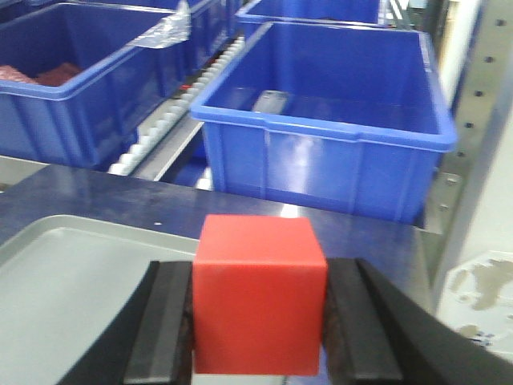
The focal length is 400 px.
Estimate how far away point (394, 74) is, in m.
0.843
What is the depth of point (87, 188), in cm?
59.3
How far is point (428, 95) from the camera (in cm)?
59.4
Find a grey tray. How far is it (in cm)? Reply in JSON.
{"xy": [64, 281], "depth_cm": 42.2}
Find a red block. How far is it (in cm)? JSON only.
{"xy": [258, 292], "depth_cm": 10.2}
